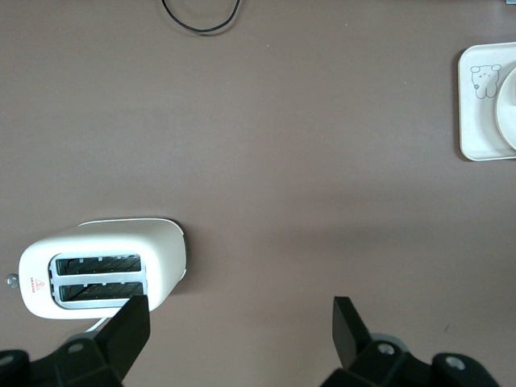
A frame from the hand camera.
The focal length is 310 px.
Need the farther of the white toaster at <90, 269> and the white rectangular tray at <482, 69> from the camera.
the white rectangular tray
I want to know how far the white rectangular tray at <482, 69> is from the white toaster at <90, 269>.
80.4 centimeters
